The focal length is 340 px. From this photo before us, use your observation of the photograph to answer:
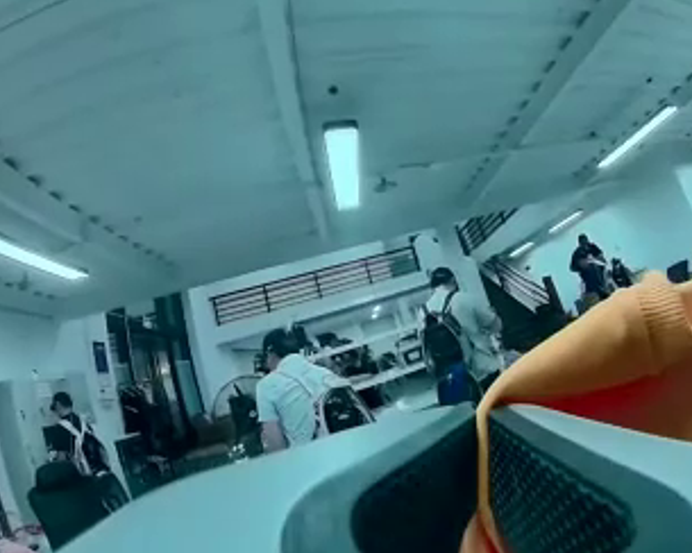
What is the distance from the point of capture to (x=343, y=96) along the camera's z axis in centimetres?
208.6

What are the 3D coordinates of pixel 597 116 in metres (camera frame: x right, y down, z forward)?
(2.511, -1.690, 2.643)

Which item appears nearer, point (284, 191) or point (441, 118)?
point (441, 118)

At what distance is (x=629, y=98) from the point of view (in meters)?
2.335

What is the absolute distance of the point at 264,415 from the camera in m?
1.588

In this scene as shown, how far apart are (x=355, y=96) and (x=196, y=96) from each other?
0.957 metres

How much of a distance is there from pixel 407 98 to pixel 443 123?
0.517 m

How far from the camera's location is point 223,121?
2.087 meters

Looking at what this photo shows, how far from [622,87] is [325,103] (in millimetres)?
2705

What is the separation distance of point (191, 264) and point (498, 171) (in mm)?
3696

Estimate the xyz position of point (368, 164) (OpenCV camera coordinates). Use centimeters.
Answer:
(16.9, -99.9, 300.9)

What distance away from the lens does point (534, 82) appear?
2121 millimetres

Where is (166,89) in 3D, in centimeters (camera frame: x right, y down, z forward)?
(-102.4, -94.9, 173.3)

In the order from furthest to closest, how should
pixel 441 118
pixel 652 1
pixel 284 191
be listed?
pixel 284 191 → pixel 441 118 → pixel 652 1

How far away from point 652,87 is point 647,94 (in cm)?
13.9

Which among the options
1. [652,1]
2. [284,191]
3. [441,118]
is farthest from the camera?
[284,191]

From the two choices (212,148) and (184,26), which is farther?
(212,148)

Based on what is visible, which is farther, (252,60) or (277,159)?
(277,159)

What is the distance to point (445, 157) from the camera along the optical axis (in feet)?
10.287

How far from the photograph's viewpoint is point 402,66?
1884 millimetres

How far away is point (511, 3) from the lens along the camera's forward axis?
1401 millimetres

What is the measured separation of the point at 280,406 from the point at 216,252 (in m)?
2.892

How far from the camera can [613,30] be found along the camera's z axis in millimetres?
1344
